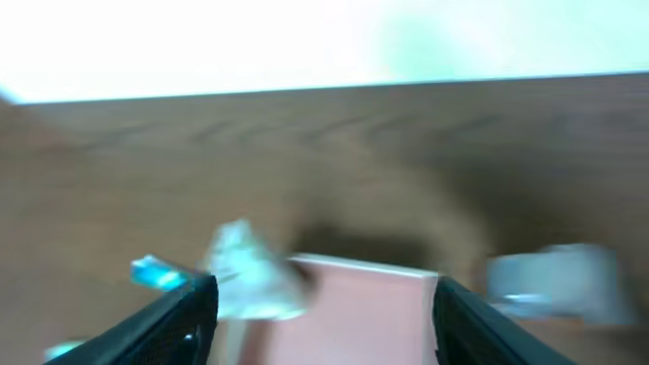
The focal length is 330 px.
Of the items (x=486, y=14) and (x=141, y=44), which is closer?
(x=486, y=14)

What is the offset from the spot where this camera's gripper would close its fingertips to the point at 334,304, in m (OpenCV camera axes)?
(0.016, 0.120, 0.318)

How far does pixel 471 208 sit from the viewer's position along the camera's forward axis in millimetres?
429

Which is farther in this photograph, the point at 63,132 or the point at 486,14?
the point at 63,132

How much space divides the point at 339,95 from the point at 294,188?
17.8 cm

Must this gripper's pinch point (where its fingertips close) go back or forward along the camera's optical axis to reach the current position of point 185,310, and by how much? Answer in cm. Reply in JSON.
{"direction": "back", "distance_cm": 2.0}

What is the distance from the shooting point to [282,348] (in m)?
0.403

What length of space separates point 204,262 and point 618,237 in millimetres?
526

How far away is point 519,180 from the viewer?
431 mm

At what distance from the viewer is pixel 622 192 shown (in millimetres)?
399

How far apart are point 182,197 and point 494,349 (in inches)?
21.16

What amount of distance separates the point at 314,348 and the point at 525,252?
27.9 cm

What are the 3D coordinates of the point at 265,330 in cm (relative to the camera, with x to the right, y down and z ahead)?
(-7.0, 18.6, 40.8)

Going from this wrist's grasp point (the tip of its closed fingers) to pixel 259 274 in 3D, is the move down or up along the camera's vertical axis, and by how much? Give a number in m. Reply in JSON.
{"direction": "down", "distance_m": 0.050}

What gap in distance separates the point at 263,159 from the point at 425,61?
287mm

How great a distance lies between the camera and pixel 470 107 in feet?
1.614

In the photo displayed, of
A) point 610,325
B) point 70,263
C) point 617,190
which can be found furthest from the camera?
point 70,263

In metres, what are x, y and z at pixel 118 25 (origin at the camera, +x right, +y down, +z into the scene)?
(-0.304, -0.232, 0.486)

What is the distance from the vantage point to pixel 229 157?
1.790ft

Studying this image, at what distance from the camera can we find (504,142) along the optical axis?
0.458 m

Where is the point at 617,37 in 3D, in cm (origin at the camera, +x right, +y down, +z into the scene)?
(36.0, -17.5, 39.8)

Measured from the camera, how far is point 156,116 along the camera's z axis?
624 mm

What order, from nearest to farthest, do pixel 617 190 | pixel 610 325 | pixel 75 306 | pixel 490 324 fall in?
pixel 490 324 → pixel 610 325 → pixel 617 190 → pixel 75 306

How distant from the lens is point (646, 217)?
0.382 m

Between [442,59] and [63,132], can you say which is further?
[63,132]

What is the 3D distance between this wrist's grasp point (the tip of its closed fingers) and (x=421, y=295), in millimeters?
337

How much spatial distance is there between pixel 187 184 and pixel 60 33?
1.016 feet
